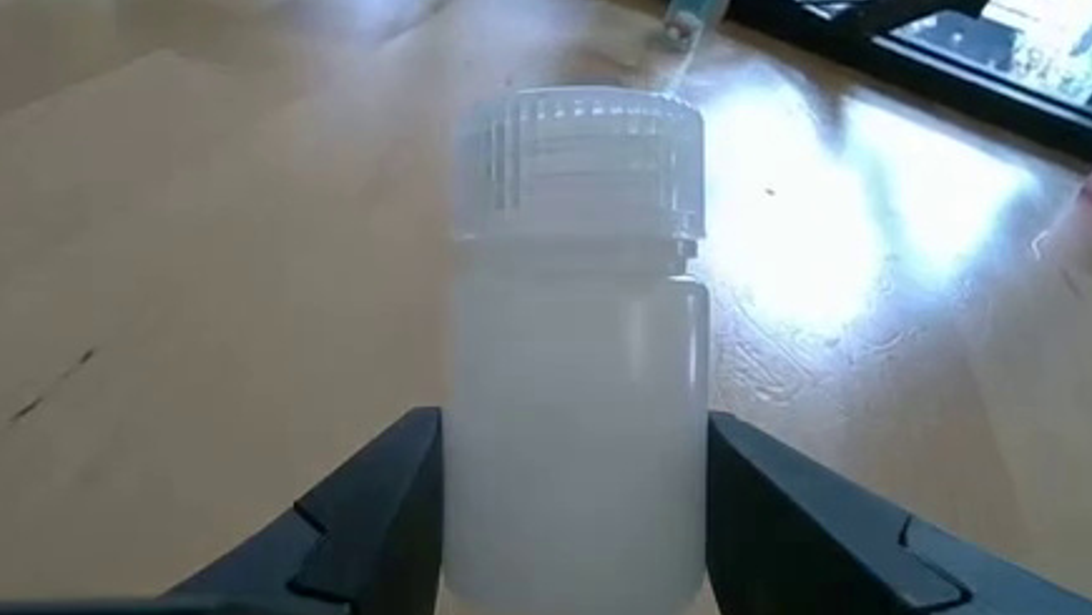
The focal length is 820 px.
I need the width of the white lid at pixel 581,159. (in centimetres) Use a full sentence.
The white lid at pixel 581,159 measures 1.6 cm across.

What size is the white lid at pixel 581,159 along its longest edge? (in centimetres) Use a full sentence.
The real-world length of the white lid at pixel 581,159 comes to approximately 2.8 cm.

